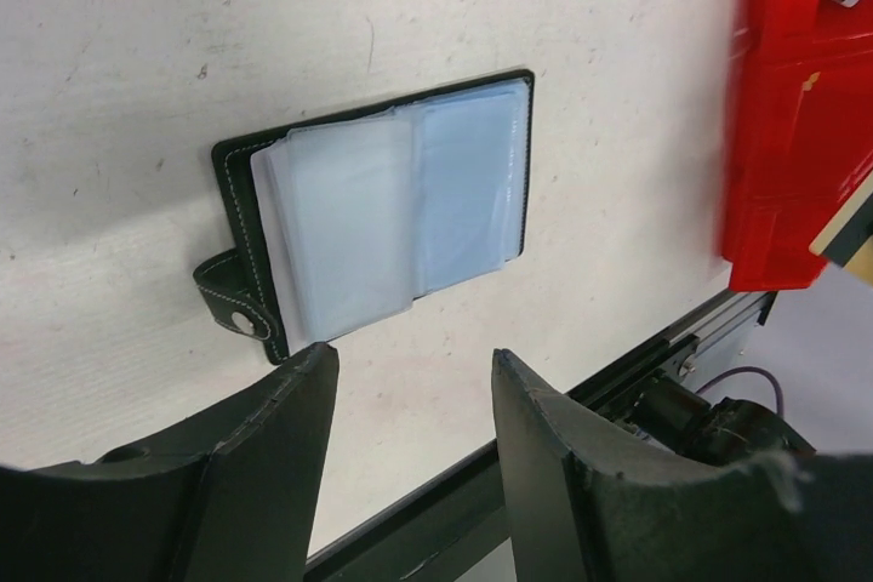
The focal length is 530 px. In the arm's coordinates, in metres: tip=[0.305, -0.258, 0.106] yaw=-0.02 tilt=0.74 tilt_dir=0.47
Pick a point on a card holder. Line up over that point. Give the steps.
Card holder: at (241, 290)
Going straight down, the gripper lands at: (284, 250)
Offset right in the picture ≈ -0.017 m
Offset up in the picture ≈ -0.016 m
Picture right, in the arm's axes = (cos(yaw), sin(yaw)) = (cos(-0.02), sin(-0.02)) = (1.000, -0.020)
Picture up, in the arm's axes = (-sin(yaw), cos(yaw)) = (0.020, 1.000)
Move = offset right × picture right + offset up × picture up = -0.017 × (1.000, -0.020) + (-0.016) × (0.020, 1.000) = (-0.017, -0.016) m
New position = tip + move = (0.305, -0.258) + (-0.017, -0.016) = (0.288, -0.274) m
Length of the move = √((-0.017)² + (-0.016)²) = 0.023 m
Lined up before moving (within 0.02 m)? 0.023 ≥ 0.02, so no
